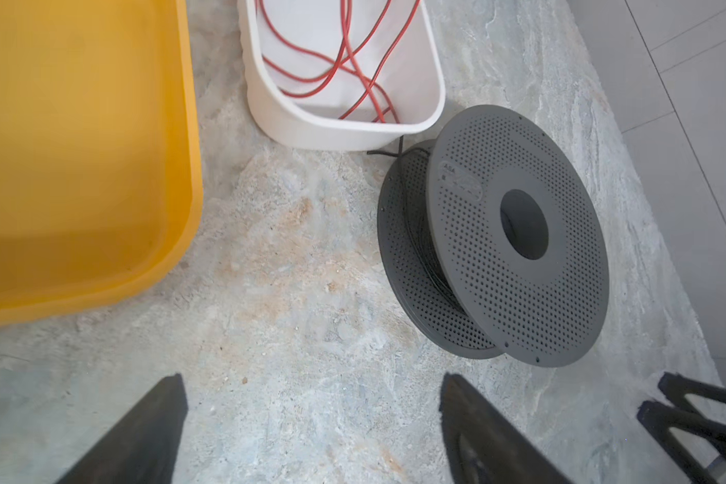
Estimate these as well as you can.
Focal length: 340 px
Measured from the fingertips, the grey perforated spool at [520, 235] is 277 mm away.
The left/right displacement of the empty yellow tub at [183, 81] relative to the tool tip is 70 mm left.
In the end effector frame, the vertical misalignment between the approach axis and the empty yellow tub at [183, 81] is 55 mm up.
Along the tool axis, the empty yellow tub at [183, 81] sits beyond the tool tip by 141 mm.
The TCP must translate sideways to align with the white tub at [317, 135], by 6 mm right.
The z-distance from the camera to the white tub at [317, 135] is 247 mm.
